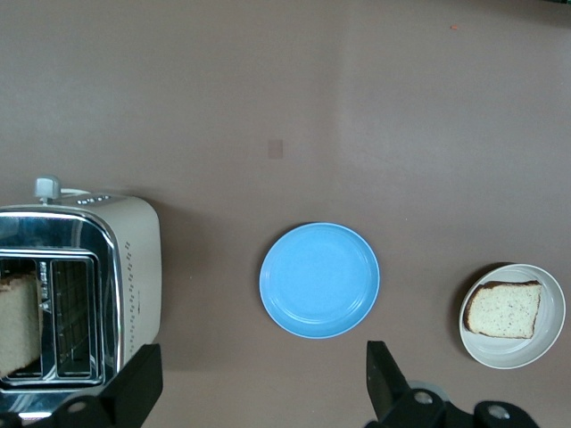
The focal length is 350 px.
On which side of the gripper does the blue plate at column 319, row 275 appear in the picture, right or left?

Right

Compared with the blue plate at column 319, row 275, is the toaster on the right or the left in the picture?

Left

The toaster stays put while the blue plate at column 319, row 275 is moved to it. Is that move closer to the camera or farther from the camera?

Closer

